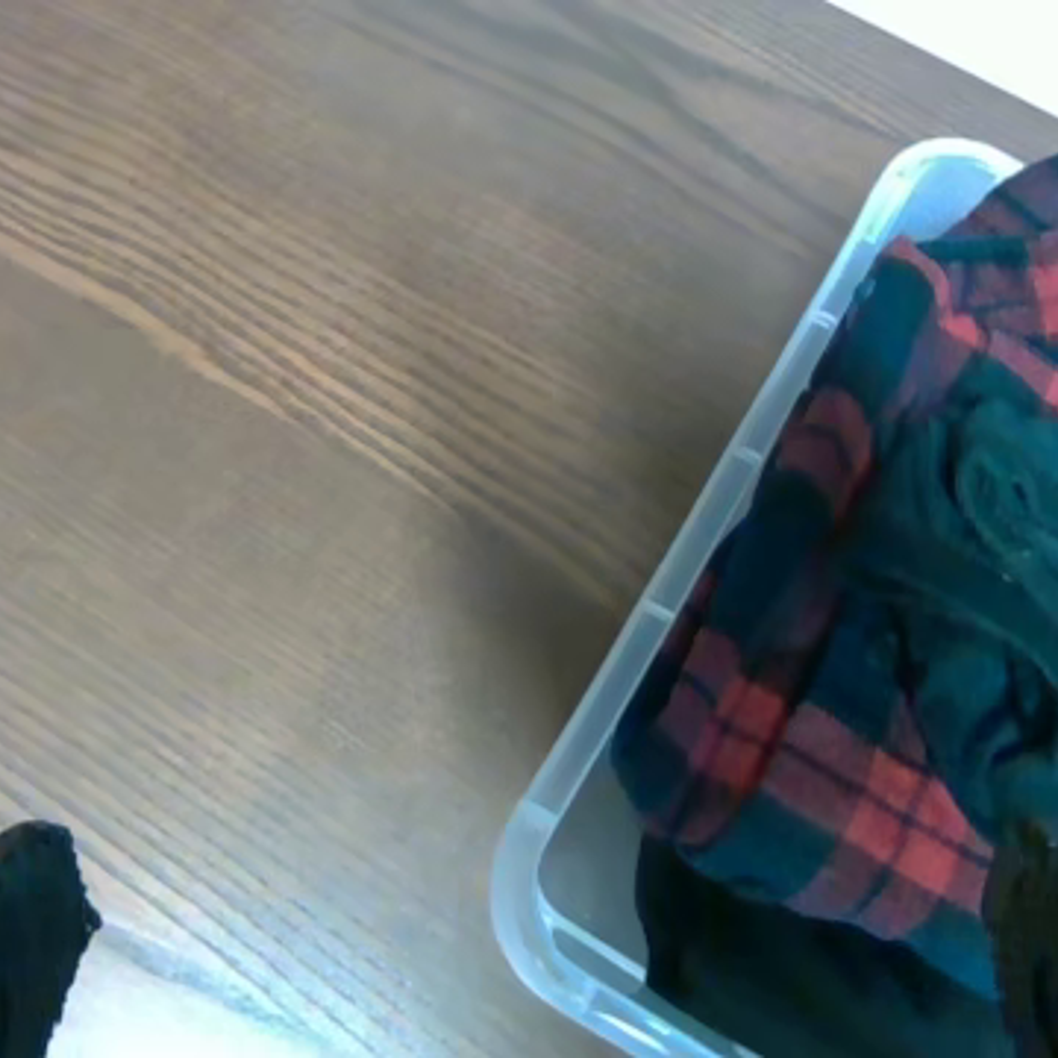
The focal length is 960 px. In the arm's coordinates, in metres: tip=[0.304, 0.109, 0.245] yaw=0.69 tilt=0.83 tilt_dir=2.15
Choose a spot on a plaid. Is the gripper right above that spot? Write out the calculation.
Plaid: pixel (777, 777)
Spot straight below the gripper: (424, 890)
Gap right in the image ~ 0.083 m
Gap up in the image ~ 0.026 m
Image right, in the arm's axes = (cos(yaw), sin(yaw)) = (cos(0.69), sin(0.69)) = (0.771, 0.637)
Image up, in the arm's axes = (-sin(yaw), cos(yaw)) = (-0.637, 0.771)
Move = gap right * image right + gap up * image up = 0.083 * (0.771, 0.637) + 0.026 * (-0.637, 0.771) = (0.047, 0.073) m
New position = tip + move = (0.304, 0.109) + (0.047, 0.073) = (0.351, 0.182) m
Length of the move = sqrt(0.047**2 + 0.073**2) = 0.087 m
Lined up (within 0.02 m)? 0.087 >= 0.02, so no
